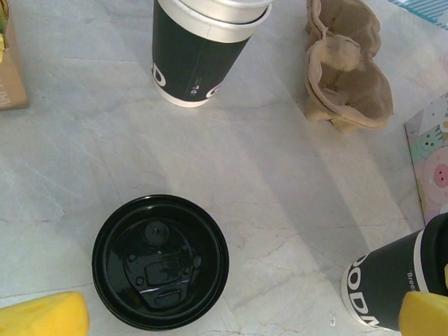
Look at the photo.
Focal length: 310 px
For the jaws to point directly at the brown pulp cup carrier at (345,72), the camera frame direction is up.
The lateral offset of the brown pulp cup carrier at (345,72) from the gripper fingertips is 123 millimetres to the right.
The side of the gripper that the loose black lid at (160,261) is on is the left.
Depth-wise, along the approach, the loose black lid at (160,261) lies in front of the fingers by 109 millimetres.
